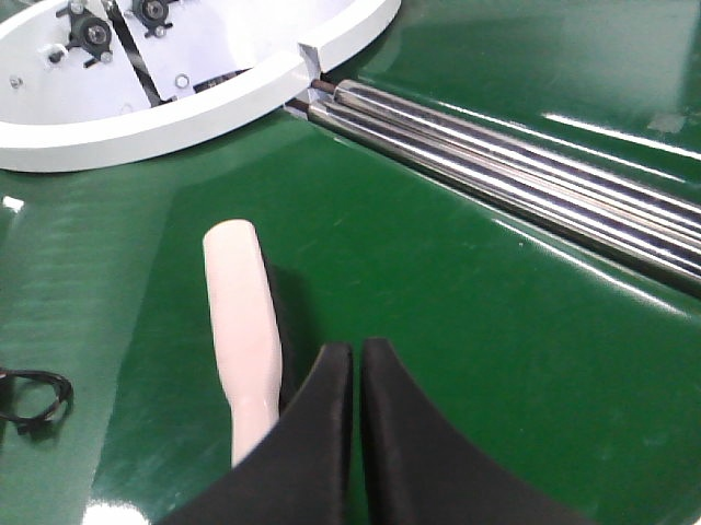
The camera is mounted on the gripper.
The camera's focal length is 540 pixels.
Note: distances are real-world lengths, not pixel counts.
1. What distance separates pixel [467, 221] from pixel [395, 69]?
Close to 0.274 m.
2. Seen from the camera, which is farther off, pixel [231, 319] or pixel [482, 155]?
Pixel [482, 155] is the farther one.
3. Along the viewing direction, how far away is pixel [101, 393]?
I'd estimate 0.371 m.
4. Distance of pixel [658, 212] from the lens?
0.398 m.
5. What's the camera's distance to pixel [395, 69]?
The depth is 0.623 m.
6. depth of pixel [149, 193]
0.522 m from the camera.
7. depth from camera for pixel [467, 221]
I'd estimate 0.424 m.
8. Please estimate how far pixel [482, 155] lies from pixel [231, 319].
They're about 0.277 m apart.
